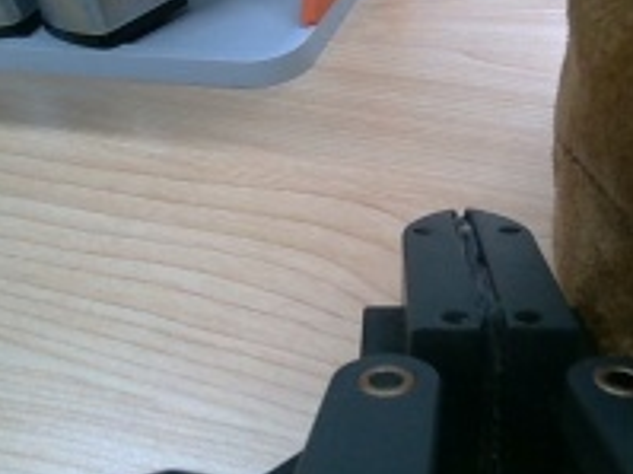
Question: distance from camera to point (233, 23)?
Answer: Roughly 12.5 inches.

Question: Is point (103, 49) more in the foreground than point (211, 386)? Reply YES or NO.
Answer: NO.

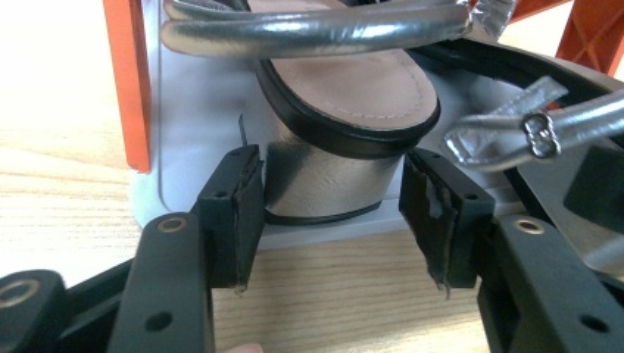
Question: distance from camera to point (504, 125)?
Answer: Roughly 4.2 inches.

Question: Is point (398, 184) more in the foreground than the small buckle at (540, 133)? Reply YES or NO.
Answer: NO.

